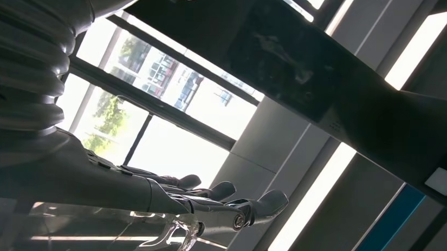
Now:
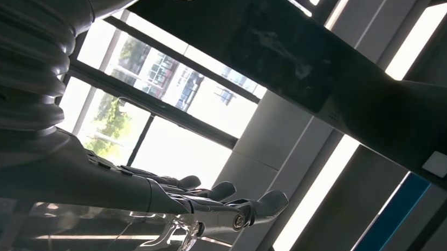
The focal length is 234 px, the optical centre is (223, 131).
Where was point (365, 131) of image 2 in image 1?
[366, 141]
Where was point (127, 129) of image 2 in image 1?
[125, 126]
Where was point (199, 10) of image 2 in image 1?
[199, 11]
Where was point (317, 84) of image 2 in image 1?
[317, 91]
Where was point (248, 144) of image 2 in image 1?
[247, 146]
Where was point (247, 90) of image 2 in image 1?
[247, 92]
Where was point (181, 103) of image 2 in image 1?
[180, 102]
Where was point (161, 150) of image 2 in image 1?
[159, 149]
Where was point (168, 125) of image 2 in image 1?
[166, 125]
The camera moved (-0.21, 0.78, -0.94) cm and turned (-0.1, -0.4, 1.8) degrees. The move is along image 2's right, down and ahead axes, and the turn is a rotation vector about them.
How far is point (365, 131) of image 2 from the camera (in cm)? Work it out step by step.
Same point in image 1: (366, 141)
Lens distortion: small
With the camera's turn undone = (366, 141) rotated by (0.1, 0.4, -1.8) degrees = (368, 136)
Shift in y = 136 - 131 = 5 px, too small to triangulate
Depth: about 44.4 cm
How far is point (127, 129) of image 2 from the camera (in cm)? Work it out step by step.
Same point in image 1: (125, 126)
Lens distortion: small
With the camera's turn undone = (125, 126) rotated by (0.1, 0.4, -1.8) degrees = (127, 129)
Shift in x = 127 - 127 = 0 px, too small to triangulate
Depth: about 250.1 cm
